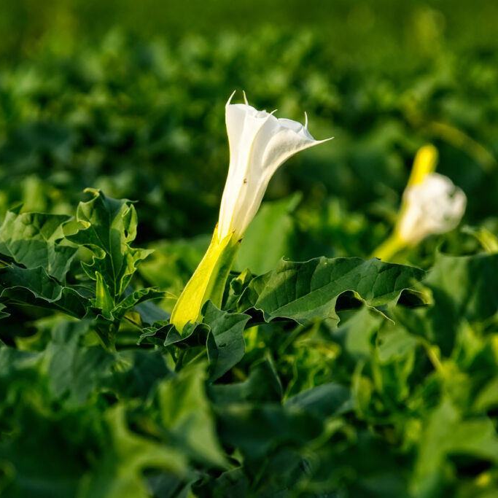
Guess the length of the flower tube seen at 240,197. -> Roughly 0.081 metres.
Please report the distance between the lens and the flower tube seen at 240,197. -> Roughly 0.474 metres.
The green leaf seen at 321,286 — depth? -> Roughly 0.481 metres.
